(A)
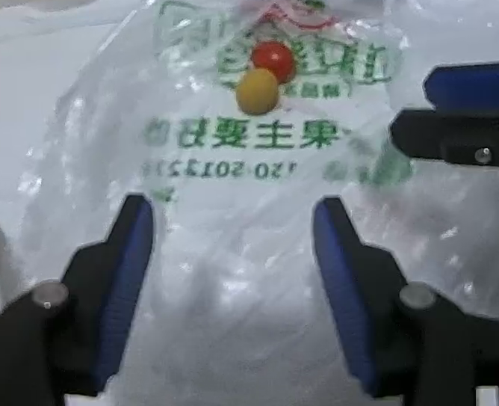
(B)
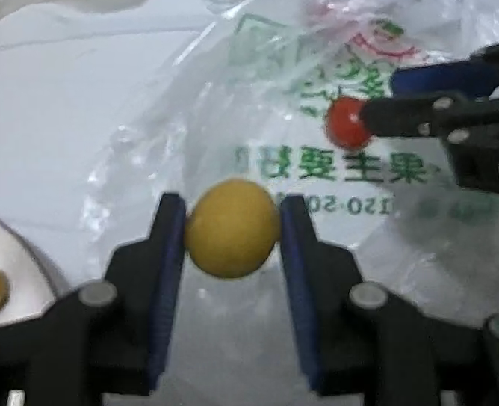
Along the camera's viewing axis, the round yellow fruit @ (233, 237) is 11.2 centimetres out.
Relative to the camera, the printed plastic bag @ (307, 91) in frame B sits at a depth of 27.6 centimetres.
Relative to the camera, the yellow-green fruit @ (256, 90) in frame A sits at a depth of 25.8 centimetres.
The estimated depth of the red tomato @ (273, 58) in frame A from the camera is 27.0 centimetres.
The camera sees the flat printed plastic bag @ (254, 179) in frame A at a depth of 24.6 centimetres.
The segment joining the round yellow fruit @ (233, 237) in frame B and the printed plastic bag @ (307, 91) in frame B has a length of 18.6 centimetres.
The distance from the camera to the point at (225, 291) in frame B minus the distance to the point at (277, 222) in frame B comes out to 8.5 centimetres.
